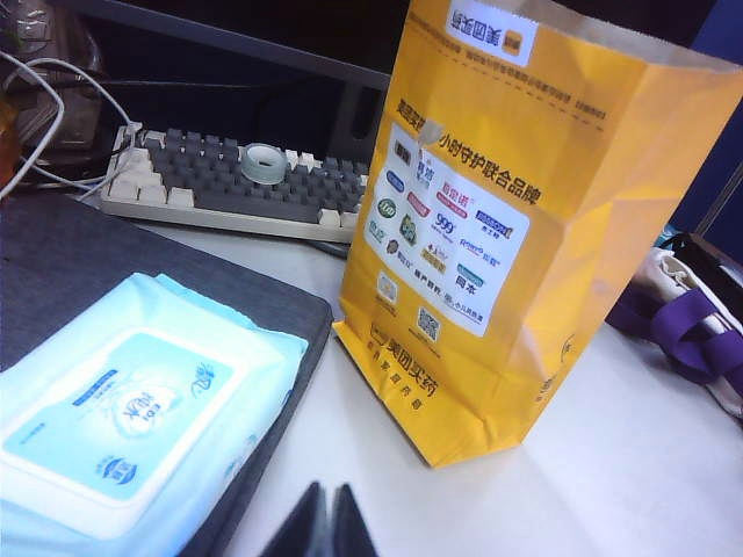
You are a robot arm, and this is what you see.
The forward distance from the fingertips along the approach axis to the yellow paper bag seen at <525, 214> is 182 mm.
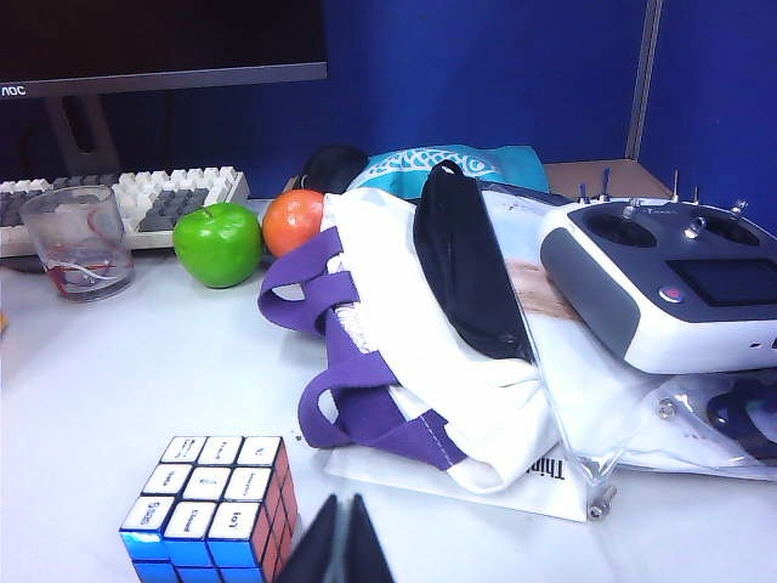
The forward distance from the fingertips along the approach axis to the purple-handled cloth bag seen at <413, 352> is 211 mm.
